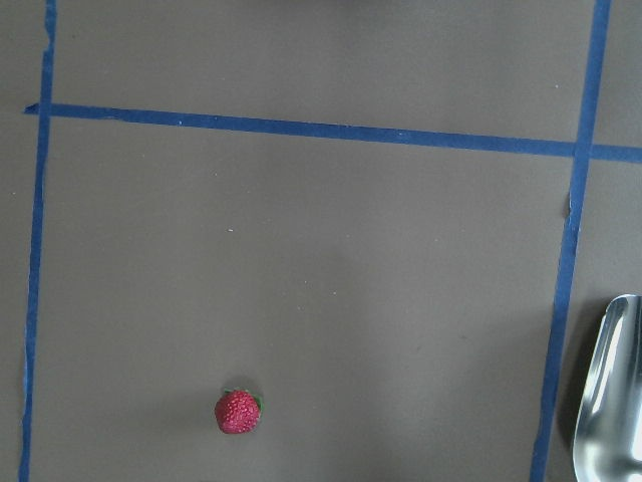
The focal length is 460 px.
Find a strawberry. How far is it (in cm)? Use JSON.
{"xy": [237, 411], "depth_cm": 33.1}
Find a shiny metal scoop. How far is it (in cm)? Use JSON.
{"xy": [607, 446], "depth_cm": 30.6}
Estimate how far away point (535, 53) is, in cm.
31.3
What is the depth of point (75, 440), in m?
0.375
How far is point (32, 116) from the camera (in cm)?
36.3
